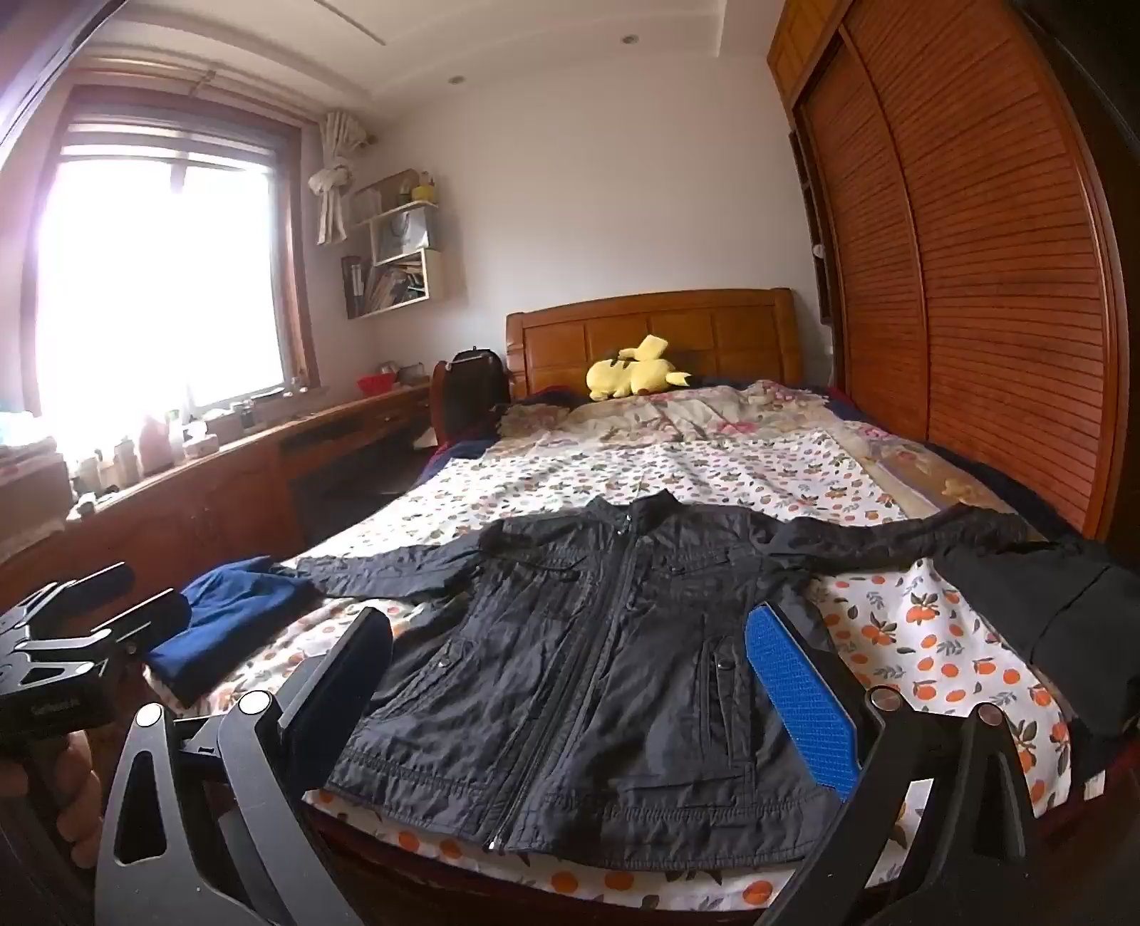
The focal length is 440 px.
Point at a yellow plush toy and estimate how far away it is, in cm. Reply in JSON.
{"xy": [639, 371], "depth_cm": 191.7}
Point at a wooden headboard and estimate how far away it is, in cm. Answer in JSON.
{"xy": [718, 333], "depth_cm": 196.6}
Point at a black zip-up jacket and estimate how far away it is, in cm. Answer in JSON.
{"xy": [576, 702], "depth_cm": 39.0}
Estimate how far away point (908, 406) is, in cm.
104.6
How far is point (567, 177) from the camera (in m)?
1.945
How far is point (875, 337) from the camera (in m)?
1.224
